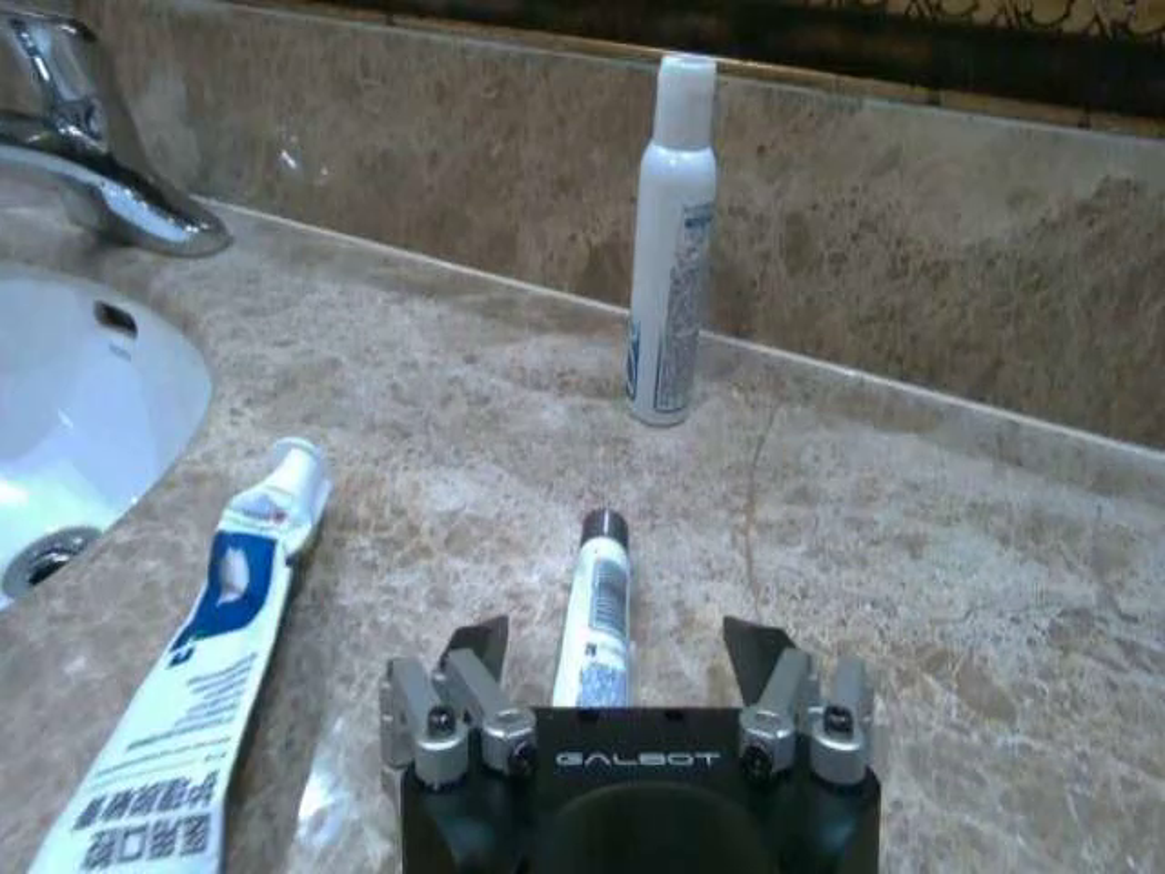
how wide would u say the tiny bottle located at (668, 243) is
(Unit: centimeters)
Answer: Best guess: 3.7 cm.
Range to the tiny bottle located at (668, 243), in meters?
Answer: Somewhere near 0.286 m.
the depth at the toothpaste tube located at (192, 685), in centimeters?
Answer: I'd estimate 18.9 cm.
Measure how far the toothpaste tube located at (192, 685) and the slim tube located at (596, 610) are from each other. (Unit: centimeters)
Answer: Somewhere around 13.5 cm.
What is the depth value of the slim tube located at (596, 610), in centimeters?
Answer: It's 21.9 cm away.
